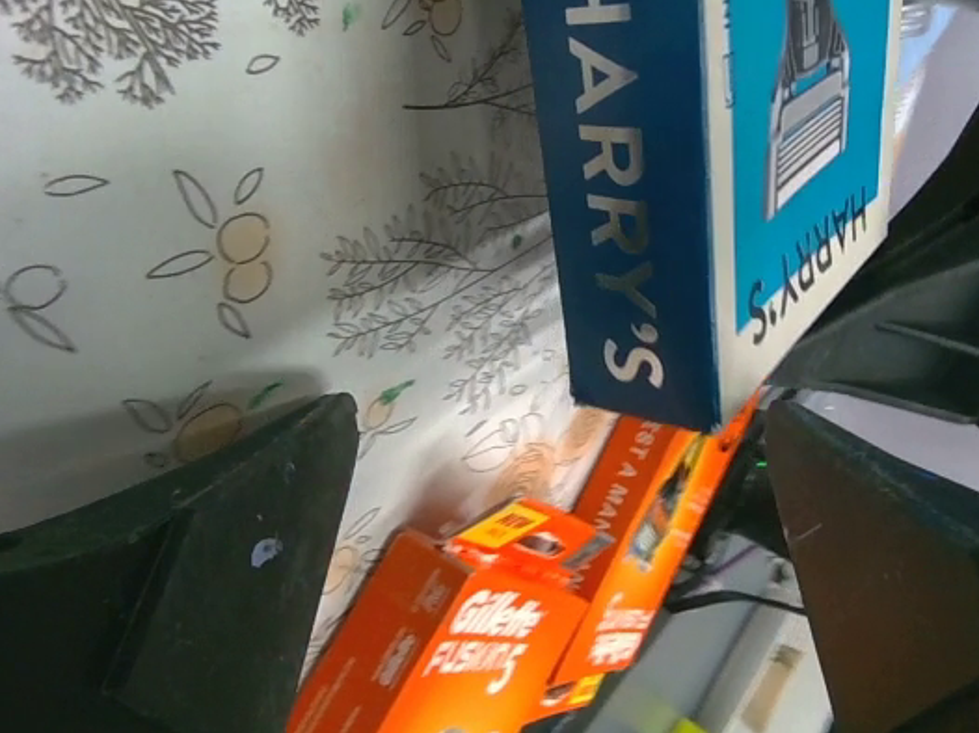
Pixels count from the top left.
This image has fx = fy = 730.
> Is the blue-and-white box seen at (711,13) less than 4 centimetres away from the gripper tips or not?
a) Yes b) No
b
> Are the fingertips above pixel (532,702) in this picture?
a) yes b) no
a
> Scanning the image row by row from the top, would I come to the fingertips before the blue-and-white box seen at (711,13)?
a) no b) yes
a
